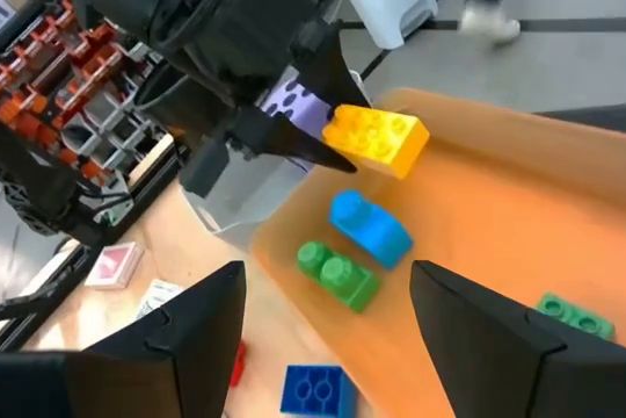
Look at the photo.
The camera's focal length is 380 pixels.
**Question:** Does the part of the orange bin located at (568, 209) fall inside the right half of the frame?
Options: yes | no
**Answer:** yes

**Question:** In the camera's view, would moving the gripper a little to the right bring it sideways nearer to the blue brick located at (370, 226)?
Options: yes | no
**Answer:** yes

